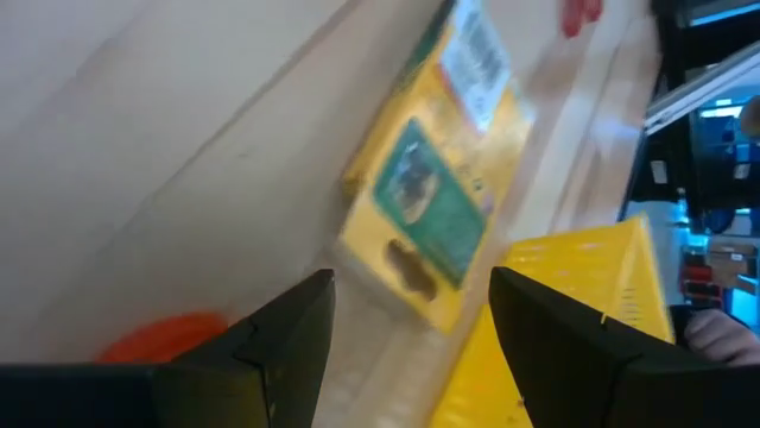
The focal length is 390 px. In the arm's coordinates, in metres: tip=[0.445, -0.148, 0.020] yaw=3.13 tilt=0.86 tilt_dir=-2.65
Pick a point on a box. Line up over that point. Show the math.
Box: pixel (434, 203)
Going straight down, the gripper lands at: (384, 280)
Error right in the image ~ 0.024 m
Error up in the image ~ 0.024 m
Image right, in the arm's axes = (cos(yaw), sin(yaw)) = (cos(3.13), sin(3.13)) = (-1.000, 0.012)
Image up, in the arm's axes = (-sin(yaw), cos(yaw)) = (-0.012, -1.000)
Move = error right * image right + error up * image up = 0.024 * (-1.000, 0.012) + 0.024 * (-0.012, -1.000) = (-0.024, -0.024) m
Target = tip + move = (0.445, -0.148) + (-0.024, -0.024) = (0.421, -0.172) m
Length of the move = sqrt((-0.024)**2 + (-0.024)**2) = 0.034 m
Lined up already (within 0.02 m)? 0.034 >= 0.02, so no
